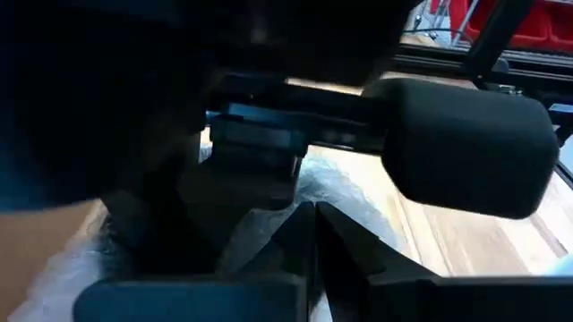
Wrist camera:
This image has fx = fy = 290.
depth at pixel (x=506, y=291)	3.5 cm
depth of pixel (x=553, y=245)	23.5 cm
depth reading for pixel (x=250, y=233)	10.8 cm
